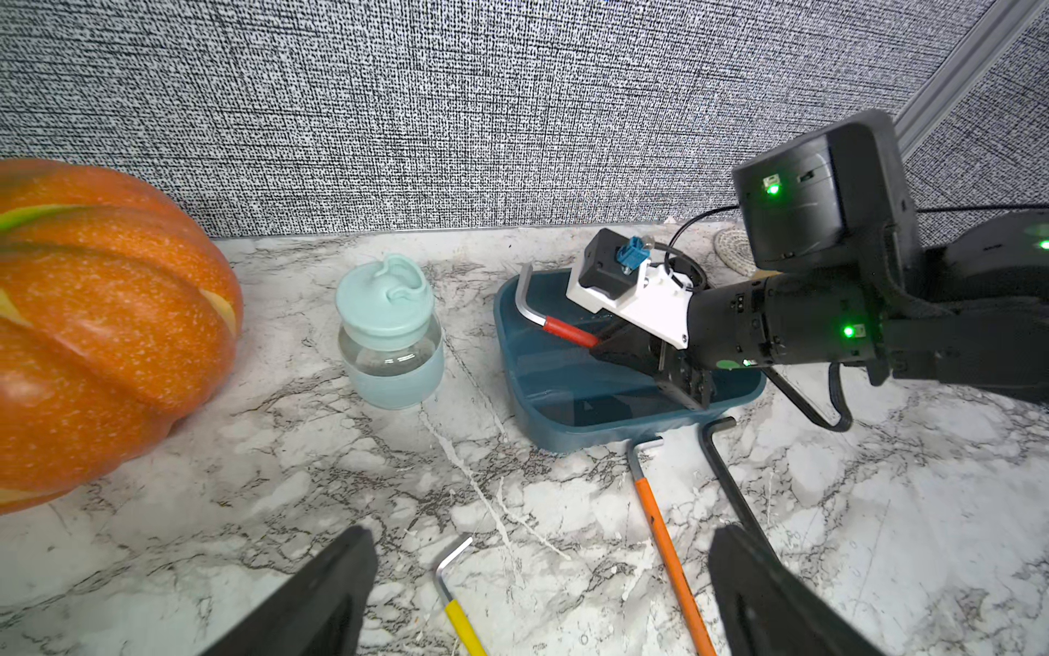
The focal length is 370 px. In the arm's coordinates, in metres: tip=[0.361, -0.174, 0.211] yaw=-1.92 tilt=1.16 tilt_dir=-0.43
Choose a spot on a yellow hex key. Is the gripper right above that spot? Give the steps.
Yellow hex key: at (465, 629)
Going straight down, the gripper lands at: (483, 612)
Offset right in the picture ≈ -0.012 m
Offset up in the picture ≈ -0.009 m
Picture right, in the arm's axes = (cos(yaw), sin(yaw)) = (cos(-1.92), sin(-1.92)) = (-0.342, -0.940)
Picture up, in the arm's axes = (-sin(yaw), cos(yaw)) = (0.940, -0.342)
Move = offset right · picture right + offset up · picture up = -0.012 · (-0.342, -0.940) + (-0.009) · (0.940, -0.342) = (-0.004, 0.014) m
New position = tip + move = (0.361, -0.174) + (-0.004, 0.014) = (0.357, -0.160) m
Distance to move = √((-0.004)² + 0.014²) = 0.015 m
Lined up (within 0.02 m)? 0.015 < 0.02, so yes
